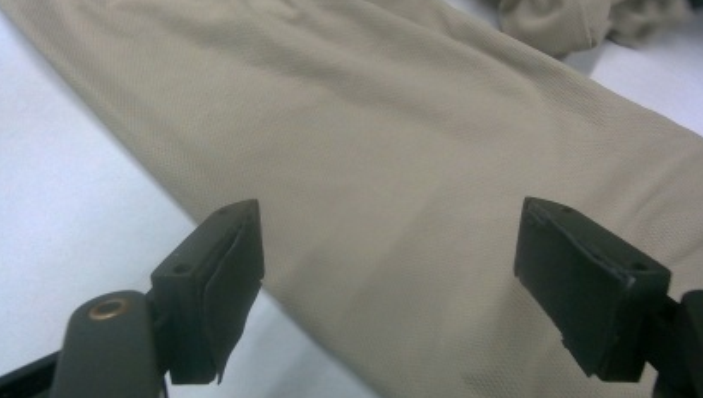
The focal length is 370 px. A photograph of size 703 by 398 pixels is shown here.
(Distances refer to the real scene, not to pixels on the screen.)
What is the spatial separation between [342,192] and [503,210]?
0.064 meters

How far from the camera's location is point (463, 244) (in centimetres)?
13.8

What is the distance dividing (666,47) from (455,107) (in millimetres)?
129

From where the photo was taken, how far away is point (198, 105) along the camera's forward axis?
0.552ft

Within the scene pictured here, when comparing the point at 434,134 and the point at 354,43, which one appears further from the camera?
the point at 354,43

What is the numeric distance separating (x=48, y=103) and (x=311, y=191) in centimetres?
12.8

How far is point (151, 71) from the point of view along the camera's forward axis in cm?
17.8

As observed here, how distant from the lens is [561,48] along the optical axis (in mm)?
192

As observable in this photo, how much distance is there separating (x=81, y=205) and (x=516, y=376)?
0.167 meters

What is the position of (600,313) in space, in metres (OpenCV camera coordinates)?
(0.047, 0.022, 0.070)

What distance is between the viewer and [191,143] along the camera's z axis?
0.158 metres

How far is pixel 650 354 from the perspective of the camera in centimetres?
6.6

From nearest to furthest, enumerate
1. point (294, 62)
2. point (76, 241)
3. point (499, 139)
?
point (76, 241)
point (499, 139)
point (294, 62)

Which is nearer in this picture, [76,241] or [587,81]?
[76,241]

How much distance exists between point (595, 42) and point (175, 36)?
21.7cm

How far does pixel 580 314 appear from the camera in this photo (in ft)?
0.249

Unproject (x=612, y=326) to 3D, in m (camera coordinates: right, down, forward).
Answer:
(0.048, 0.023, 0.067)

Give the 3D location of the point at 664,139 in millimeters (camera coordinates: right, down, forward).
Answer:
(140, -27, 165)

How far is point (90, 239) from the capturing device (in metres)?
0.135

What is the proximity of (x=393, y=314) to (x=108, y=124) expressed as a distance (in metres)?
0.144

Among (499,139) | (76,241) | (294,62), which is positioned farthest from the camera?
(294,62)

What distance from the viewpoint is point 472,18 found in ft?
0.661
